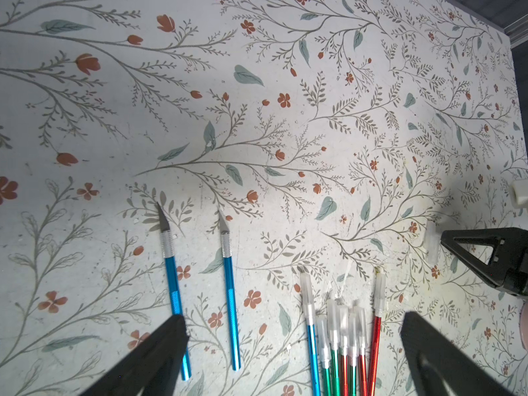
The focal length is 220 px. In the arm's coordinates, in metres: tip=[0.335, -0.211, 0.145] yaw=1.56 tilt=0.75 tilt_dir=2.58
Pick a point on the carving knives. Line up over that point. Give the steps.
Carving knives: at (231, 301)
Spot straight below the gripper: (233, 276)
Error right in the picture ≈ -0.002 m
Error up in the picture ≈ -0.021 m
Picture right, in the arm's axes = (cos(yaw), sin(yaw)) = (cos(1.56), sin(1.56)) = (0.011, 1.000)
Picture up, in the arm's axes = (-sin(yaw), cos(yaw)) = (-1.000, 0.011)
Move = error right × picture right + error up × picture up = -0.002 × (0.011, 1.000) + (-0.021) × (-1.000, 0.011) = (0.021, -0.002) m
New position = tip + move = (0.335, -0.211) + (0.021, -0.002) = (0.356, -0.213) m
Distance to move = √(0.021² + (-0.002)²) = 0.021 m
Already lined up (within 0.02 m)? 0.021 ≥ 0.02, so no
